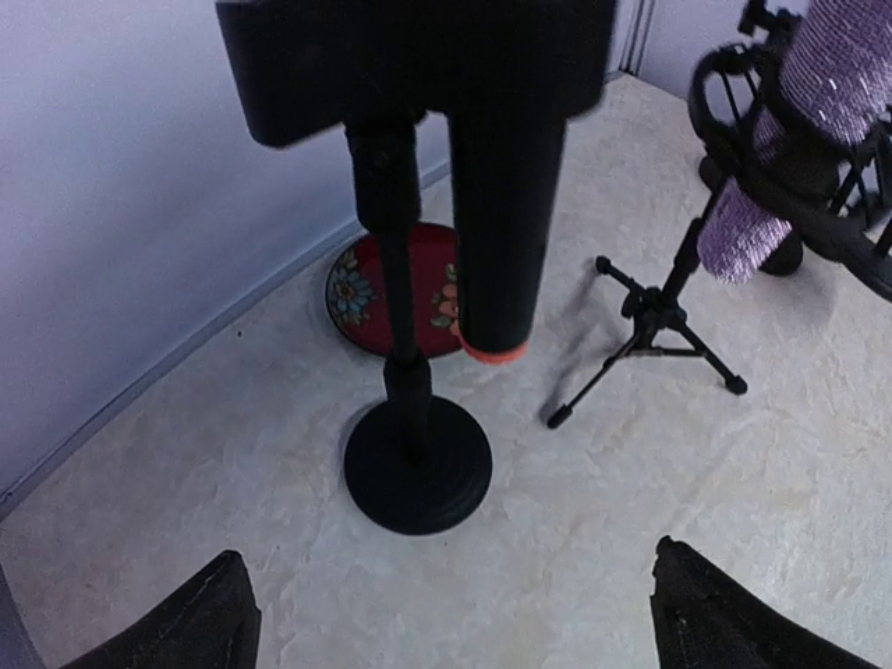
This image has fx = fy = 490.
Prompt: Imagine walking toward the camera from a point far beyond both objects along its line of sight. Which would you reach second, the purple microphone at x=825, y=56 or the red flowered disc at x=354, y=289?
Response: the purple microphone

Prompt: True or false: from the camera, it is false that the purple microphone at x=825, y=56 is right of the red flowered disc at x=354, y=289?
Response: false

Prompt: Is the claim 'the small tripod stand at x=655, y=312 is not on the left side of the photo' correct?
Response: yes

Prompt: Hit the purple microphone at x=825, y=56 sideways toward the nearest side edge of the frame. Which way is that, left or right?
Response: right

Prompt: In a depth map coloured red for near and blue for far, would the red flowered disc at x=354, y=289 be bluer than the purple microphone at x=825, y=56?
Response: yes

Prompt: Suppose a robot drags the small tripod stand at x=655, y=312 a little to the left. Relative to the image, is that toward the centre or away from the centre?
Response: toward the centre

